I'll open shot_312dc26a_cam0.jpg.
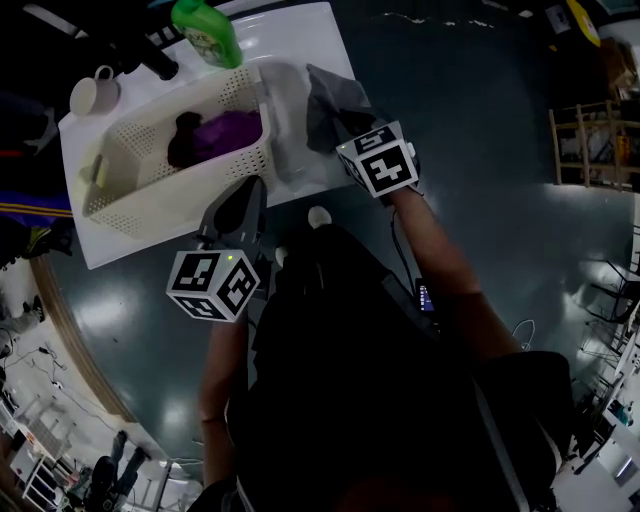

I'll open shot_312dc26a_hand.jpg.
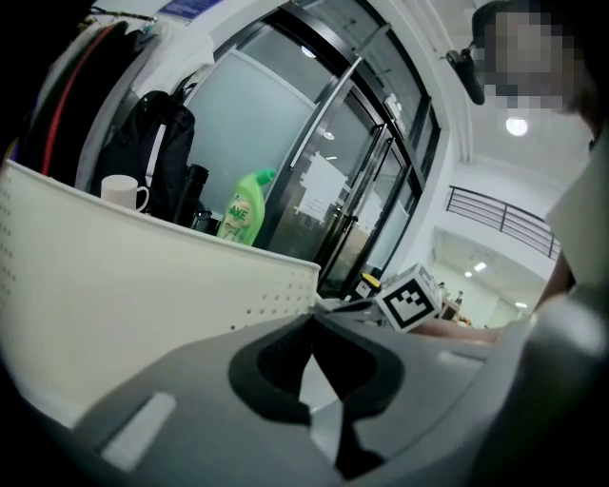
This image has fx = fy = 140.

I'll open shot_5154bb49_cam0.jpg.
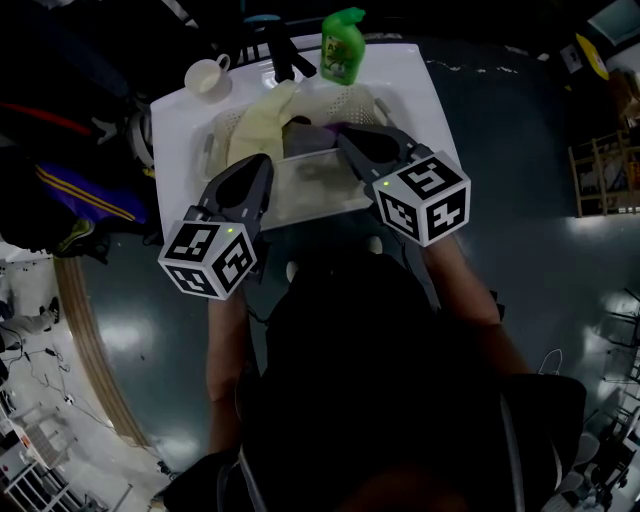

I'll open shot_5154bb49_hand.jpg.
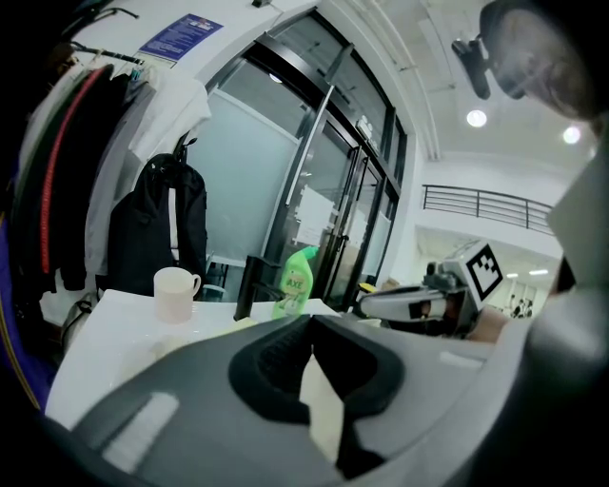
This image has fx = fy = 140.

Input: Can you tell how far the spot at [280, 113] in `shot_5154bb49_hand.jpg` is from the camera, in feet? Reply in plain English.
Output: The camera is 3.5 feet from the spot at [280, 113] in `shot_5154bb49_hand.jpg`.
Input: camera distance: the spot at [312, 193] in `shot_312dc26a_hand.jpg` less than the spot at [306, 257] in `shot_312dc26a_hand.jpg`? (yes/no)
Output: Yes.
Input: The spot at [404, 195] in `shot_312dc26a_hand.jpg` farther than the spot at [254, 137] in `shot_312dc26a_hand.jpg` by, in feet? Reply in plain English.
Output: It's 4.9 feet farther away.
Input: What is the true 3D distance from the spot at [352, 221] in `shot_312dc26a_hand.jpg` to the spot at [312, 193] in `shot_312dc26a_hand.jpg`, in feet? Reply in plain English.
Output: That's roughly 2.0 feet.
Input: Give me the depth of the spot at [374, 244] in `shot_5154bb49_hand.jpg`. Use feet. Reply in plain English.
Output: Around 8.7 feet.
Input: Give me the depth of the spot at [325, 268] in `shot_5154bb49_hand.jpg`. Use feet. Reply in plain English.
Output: Its depth is about 5.9 feet.
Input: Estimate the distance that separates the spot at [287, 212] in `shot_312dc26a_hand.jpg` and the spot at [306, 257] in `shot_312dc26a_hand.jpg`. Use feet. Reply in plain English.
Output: It comes to 1.9 feet.
